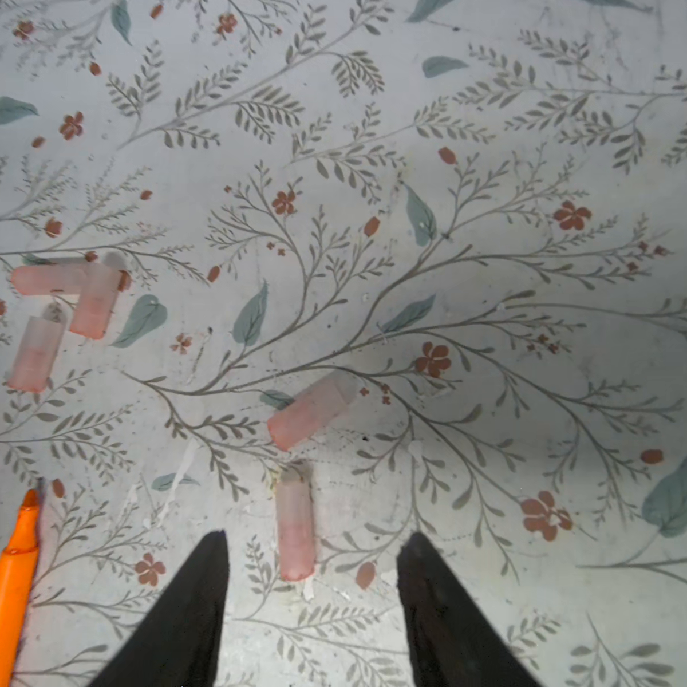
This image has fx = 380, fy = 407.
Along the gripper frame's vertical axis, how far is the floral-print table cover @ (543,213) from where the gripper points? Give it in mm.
54 millimeters up
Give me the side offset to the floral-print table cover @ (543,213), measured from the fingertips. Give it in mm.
110 millimeters right
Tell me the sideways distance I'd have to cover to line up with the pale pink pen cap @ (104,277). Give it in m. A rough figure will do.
0.11 meters left
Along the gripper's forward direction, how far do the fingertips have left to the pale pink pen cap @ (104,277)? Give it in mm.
129 millimeters
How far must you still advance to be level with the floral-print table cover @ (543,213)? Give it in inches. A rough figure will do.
5 inches
